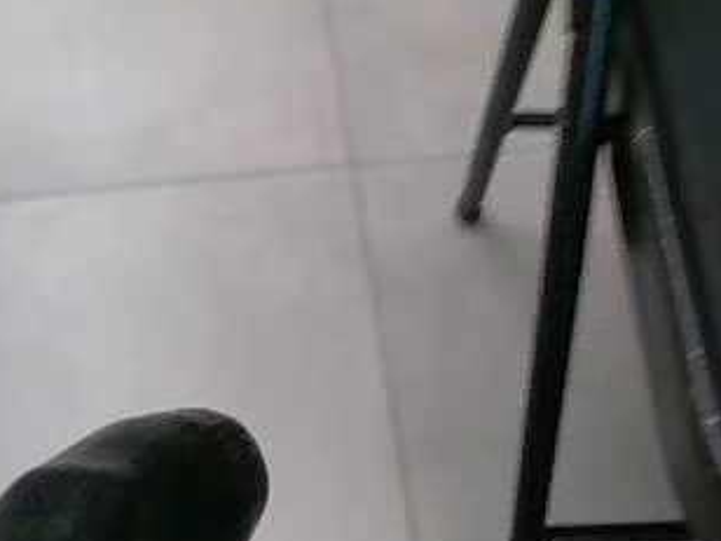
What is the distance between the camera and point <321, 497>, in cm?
~70.6 centimeters.
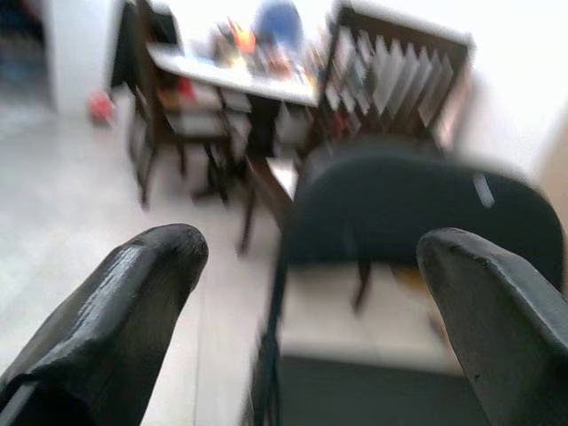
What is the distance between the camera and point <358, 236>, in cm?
~43.2 centimeters.
